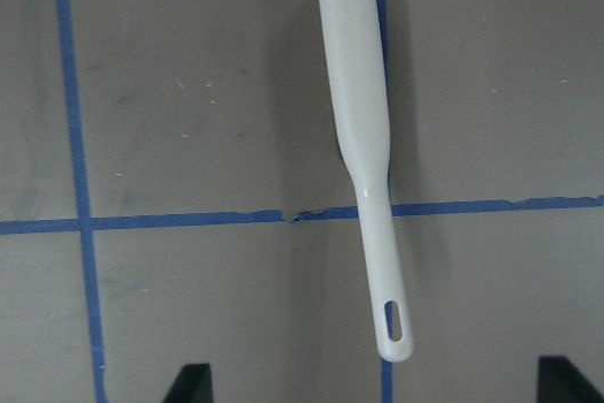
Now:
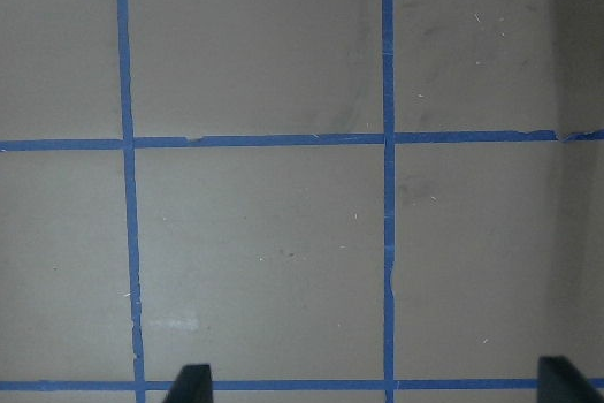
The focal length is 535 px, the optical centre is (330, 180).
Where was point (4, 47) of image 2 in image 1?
out of view
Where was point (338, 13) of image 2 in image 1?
[8, 77]
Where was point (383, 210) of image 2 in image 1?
[86, 306]
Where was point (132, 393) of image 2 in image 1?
out of view
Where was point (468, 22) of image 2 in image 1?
[170, 88]
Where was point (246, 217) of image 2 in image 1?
out of view
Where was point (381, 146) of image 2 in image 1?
[76, 234]
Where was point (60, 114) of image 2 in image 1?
out of view
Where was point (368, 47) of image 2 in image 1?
[50, 118]
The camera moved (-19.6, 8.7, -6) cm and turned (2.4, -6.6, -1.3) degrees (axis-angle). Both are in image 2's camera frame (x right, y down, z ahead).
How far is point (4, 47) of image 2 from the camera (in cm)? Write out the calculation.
In image 1: out of view, so can't triangulate
Depth by eye ≈ 48.9 cm
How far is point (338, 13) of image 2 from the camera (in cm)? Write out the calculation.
In image 1: (8, 77)
Lens distortion: small
Without the rotation = (8, 77) rotated by (-2.4, 6.6, 1.3) degrees = (91, 99)
Disparity in x = 91 - 338 = -247 px
Pixels from centre = 91 - 330 = -239 px
Depth = (focal length * move right - pixels from centre * move ahead) / disparity = (535 * (-19.6) - (-239) * (-6)) / (-247) = (-10486 - 1434) / (-247) = -11920 / (-247) = 48.3 cm
